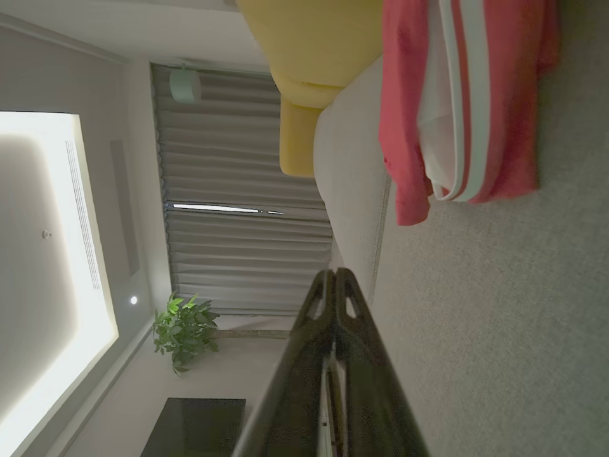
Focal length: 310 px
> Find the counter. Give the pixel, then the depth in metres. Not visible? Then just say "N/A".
N/A
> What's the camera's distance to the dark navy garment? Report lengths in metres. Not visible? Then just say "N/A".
N/A
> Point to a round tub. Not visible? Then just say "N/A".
N/A
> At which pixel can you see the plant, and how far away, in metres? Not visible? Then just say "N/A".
185,331, 3.31 metres
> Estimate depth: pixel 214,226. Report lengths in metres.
3.93
